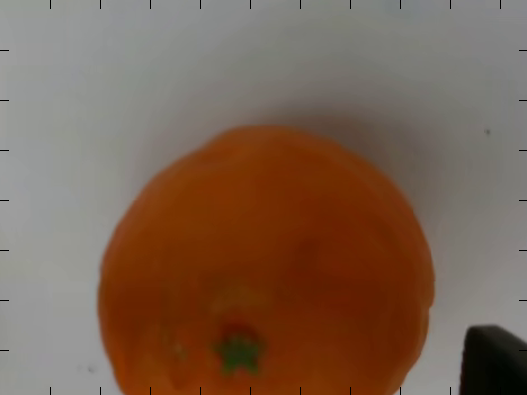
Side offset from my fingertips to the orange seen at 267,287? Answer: 0.9 centimeters to the right.
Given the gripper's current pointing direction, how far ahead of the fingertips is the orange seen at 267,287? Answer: 1.4 centimeters.
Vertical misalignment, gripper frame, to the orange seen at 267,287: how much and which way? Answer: 0.8 centimeters up.
